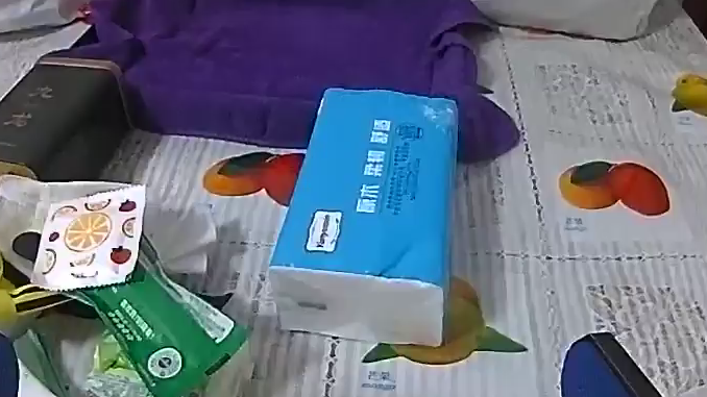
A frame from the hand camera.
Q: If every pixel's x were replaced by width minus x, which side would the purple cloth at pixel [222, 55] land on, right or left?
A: Right
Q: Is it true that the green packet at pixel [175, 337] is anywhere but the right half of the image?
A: Yes
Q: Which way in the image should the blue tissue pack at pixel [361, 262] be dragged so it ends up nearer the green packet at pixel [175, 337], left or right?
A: Left
